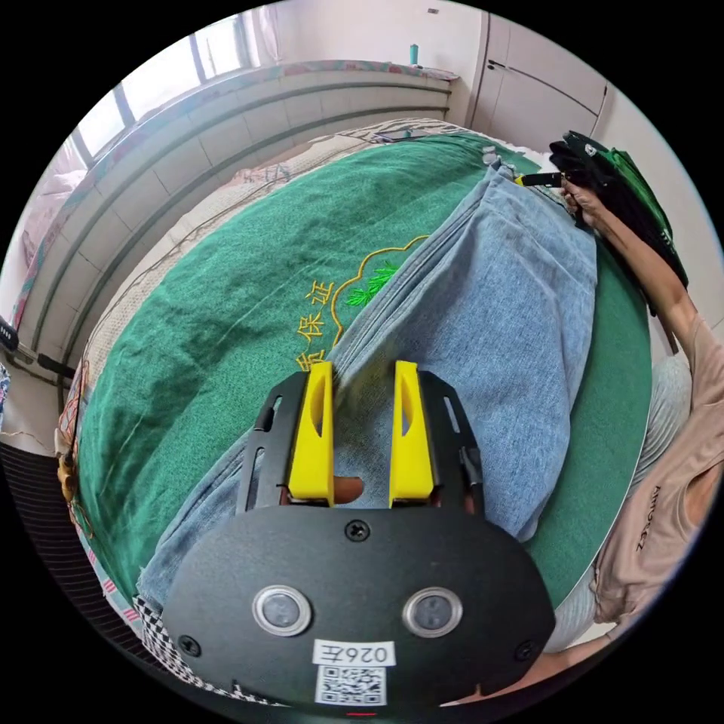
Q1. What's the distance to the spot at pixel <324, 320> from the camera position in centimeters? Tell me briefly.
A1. Looks like 22.1 centimeters.

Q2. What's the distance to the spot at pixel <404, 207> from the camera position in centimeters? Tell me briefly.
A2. Looks like 27.0 centimeters.

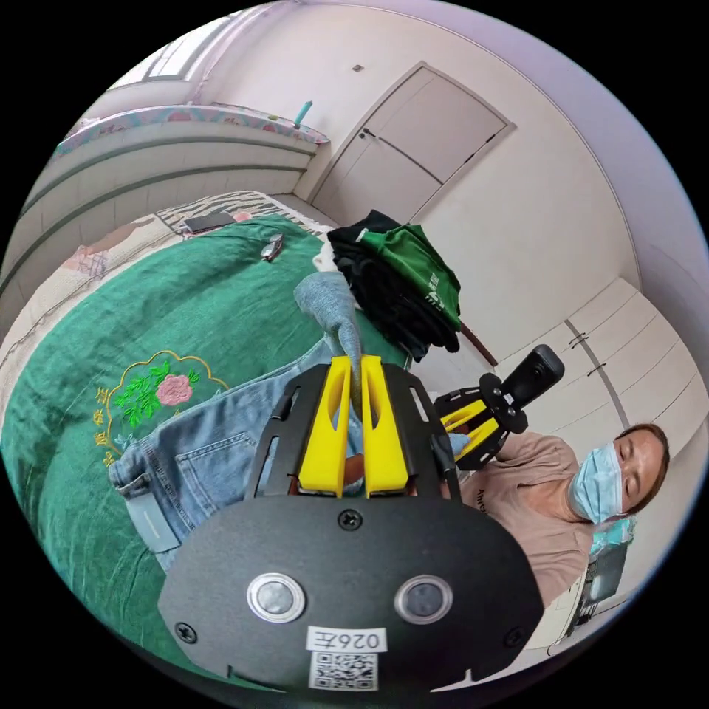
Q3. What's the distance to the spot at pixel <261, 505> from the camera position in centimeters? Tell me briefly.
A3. Looks like 4.8 centimeters.

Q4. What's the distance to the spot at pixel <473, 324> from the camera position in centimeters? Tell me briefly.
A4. Looks like 232.8 centimeters.

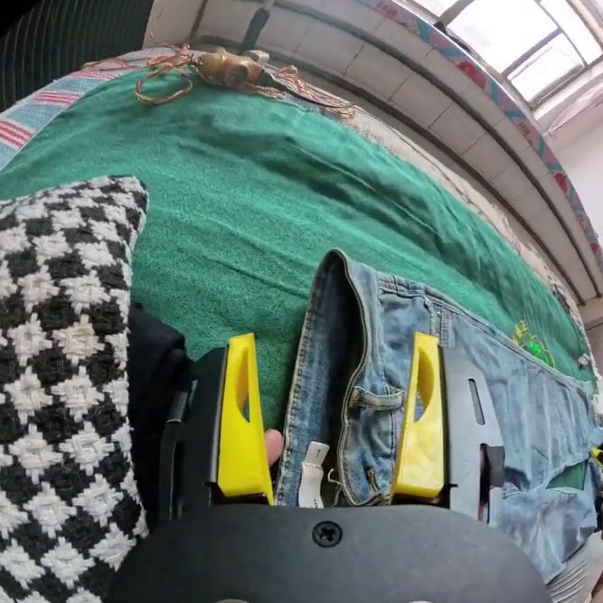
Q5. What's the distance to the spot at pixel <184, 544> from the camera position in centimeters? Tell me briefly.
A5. Looks like 3.7 centimeters.

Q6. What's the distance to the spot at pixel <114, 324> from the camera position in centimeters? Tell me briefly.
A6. Looks like 10.4 centimeters.

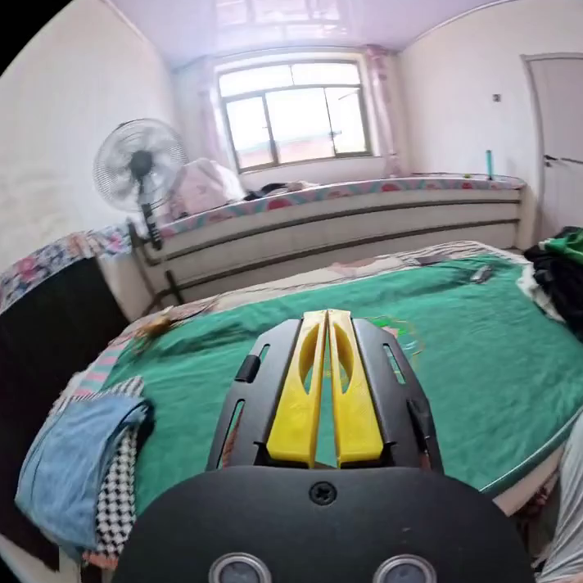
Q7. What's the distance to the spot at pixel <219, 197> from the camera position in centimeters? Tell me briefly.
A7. Looks like 239.6 centimeters.

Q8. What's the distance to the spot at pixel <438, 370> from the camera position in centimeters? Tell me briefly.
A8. Looks like 42.8 centimeters.

